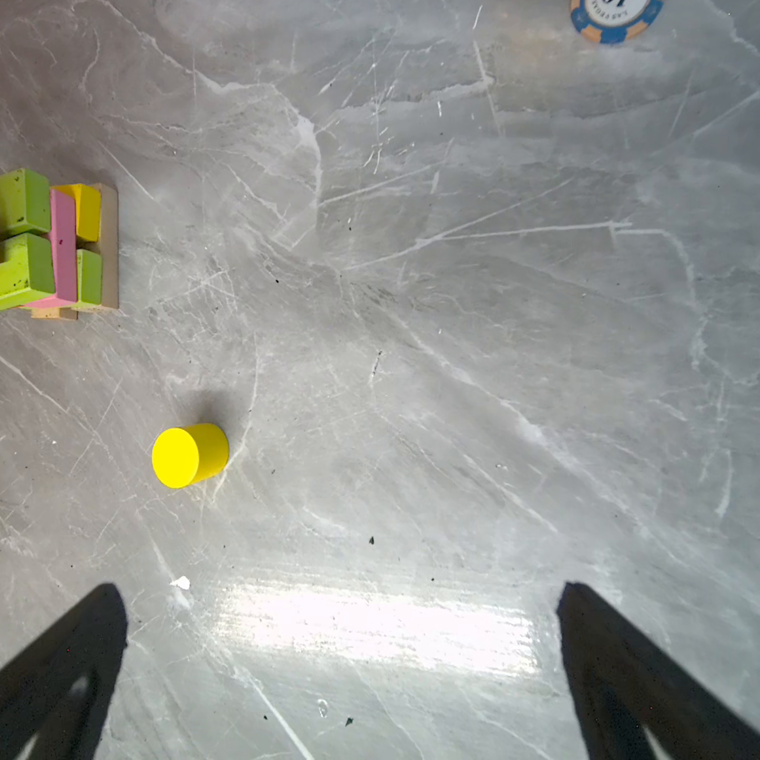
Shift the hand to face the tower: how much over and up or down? 16.3 centimetres left, then 2.9 centimetres up.
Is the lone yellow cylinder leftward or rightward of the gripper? Left.
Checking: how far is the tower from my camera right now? 24.1 centimetres.
